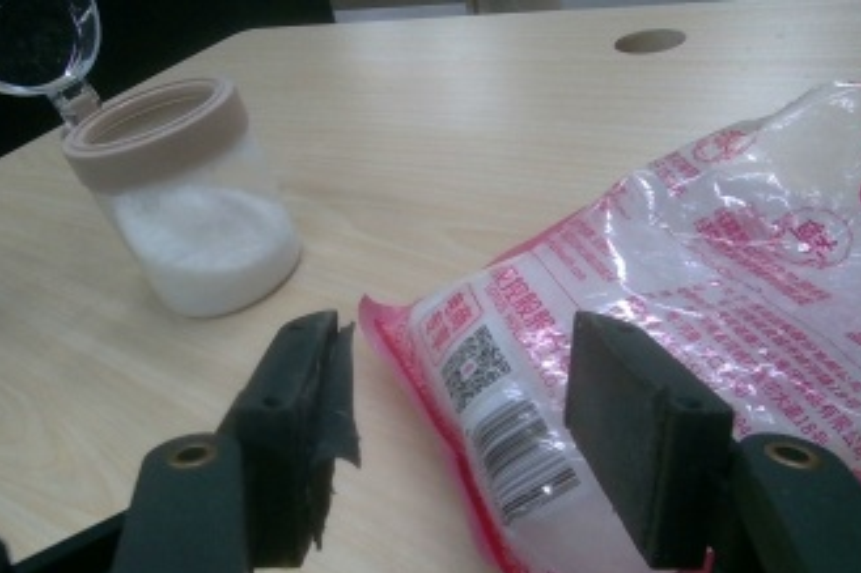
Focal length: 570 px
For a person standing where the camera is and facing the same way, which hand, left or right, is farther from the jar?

Right

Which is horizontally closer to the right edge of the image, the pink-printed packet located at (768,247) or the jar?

The pink-printed packet

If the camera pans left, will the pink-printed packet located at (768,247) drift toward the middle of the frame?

No

